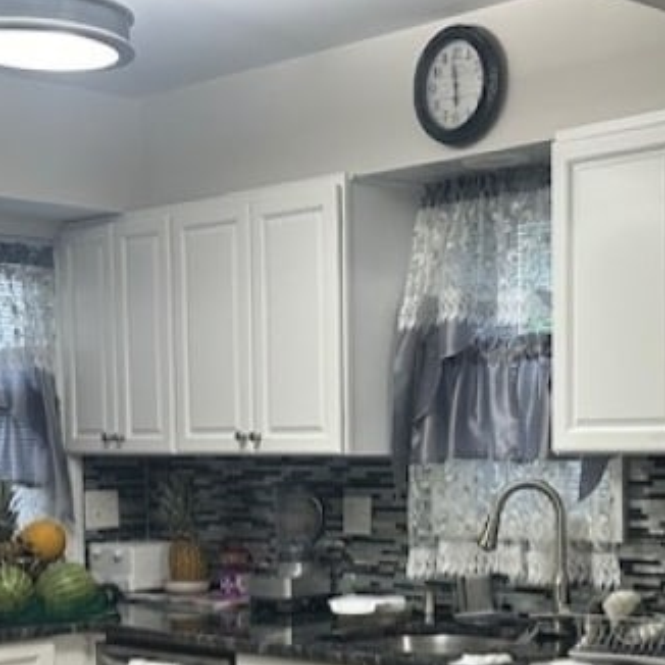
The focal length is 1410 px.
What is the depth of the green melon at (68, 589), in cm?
417.2
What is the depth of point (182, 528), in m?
4.727
